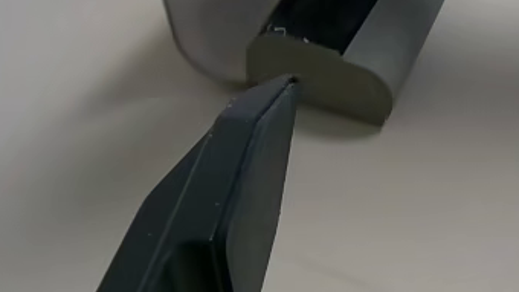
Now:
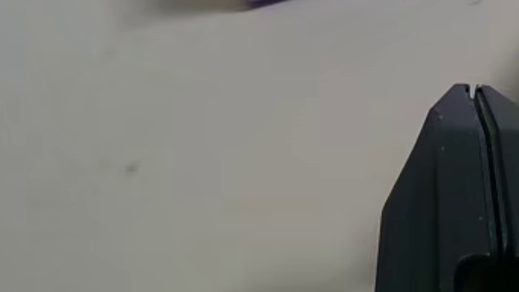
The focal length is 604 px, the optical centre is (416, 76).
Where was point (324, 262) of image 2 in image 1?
[114, 100]
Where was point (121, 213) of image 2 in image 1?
out of view
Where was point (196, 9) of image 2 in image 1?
out of view
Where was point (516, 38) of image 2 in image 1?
out of view
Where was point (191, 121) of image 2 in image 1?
out of view
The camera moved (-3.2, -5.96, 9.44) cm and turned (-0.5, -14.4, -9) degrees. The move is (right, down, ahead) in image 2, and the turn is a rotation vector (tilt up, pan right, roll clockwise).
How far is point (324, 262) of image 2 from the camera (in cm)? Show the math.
Same point in image 1: (114, 100)
Lens distortion: small
Corrected for the turn = (114, 100) rotated by (0.5, 14.4, 9) degrees = (286, 61)
Disparity in y = 61 - 262 = -201 px
Pixels from centre = 61 - 76 = -15 px
Depth = (focal length × move down - pixels from centre × move ahead) / disparity = (604 × (-5.96) - (-15) × 9.44) / (-201) = (-3599.84 - (-141.6)) / (-201) = -3458.24 / (-201) = 17.2 cm
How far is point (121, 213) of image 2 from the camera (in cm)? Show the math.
Same point in image 1: out of view, so can't triangulate
Depth ≈ 18.6 cm
